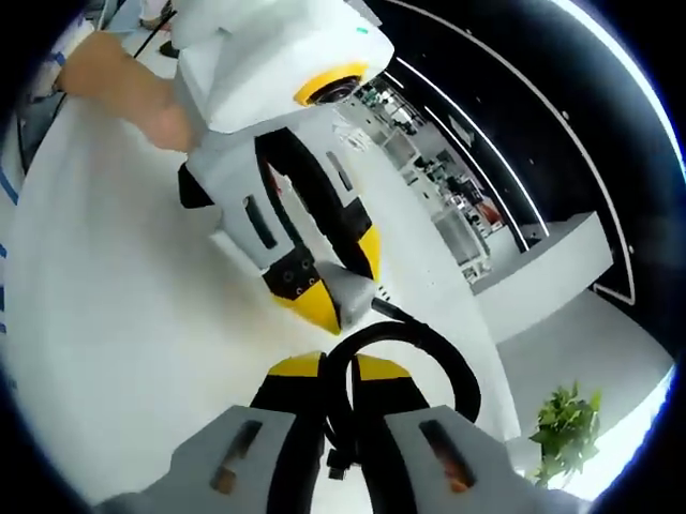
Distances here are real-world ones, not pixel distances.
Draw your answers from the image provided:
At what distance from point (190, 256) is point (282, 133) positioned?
0.100 metres

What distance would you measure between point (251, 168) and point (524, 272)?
2834 millimetres

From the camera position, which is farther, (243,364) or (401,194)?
(401,194)

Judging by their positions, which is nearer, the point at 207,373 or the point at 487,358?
the point at 207,373

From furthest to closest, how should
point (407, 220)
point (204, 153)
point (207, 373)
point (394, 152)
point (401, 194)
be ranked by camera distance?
point (394, 152) → point (401, 194) → point (407, 220) → point (207, 373) → point (204, 153)

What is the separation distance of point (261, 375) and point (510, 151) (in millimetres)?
4748

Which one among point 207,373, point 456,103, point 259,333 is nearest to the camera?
point 207,373

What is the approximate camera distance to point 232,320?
0.432ft

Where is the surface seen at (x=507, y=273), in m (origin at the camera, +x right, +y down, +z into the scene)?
(1.990, 0.211, 2.184)

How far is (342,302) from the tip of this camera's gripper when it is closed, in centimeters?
3.2

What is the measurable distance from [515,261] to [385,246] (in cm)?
292.8

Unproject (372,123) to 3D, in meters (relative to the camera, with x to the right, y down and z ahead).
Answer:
(0.390, -1.678, 2.501)

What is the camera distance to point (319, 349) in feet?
0.569

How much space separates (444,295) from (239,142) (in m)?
0.546

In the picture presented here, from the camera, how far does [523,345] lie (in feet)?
7.406

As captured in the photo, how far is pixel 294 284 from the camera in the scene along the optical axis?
4.72 inches

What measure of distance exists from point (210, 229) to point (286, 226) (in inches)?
3.22

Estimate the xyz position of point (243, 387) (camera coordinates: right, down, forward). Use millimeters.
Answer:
(-60, 80, 112)

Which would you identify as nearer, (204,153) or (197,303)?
(204,153)

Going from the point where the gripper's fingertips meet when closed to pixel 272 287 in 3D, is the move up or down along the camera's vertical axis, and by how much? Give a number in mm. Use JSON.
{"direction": "up", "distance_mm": 39}

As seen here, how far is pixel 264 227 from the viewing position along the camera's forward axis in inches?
4.10

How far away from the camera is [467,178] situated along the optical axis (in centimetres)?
446.6

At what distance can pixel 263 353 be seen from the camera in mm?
135

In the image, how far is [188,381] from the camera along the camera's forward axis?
0.291 feet

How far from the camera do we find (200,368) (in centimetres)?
9.9

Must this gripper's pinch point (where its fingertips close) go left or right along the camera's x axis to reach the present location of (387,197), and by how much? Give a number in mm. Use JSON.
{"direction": "right", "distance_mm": 109}

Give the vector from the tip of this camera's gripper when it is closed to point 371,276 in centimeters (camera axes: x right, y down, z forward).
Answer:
(1.0, -4.1, 3.2)
